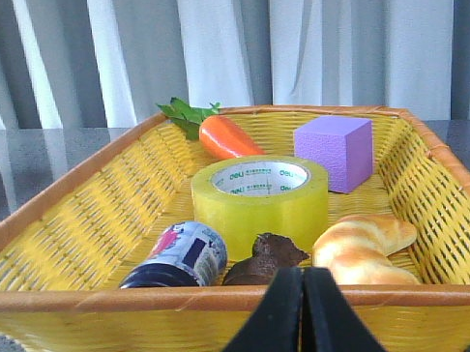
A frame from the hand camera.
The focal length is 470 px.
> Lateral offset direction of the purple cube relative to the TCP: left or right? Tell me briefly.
Looks like right.
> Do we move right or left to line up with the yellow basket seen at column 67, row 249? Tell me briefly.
Left.
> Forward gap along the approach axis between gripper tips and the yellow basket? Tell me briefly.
17.2 cm more.
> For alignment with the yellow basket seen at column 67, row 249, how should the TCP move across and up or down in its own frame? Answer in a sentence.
It's 15.3 cm to the left and 7.4 cm down in the gripper's frame.
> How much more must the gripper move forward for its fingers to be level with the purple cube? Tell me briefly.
Close to 33.9 cm.
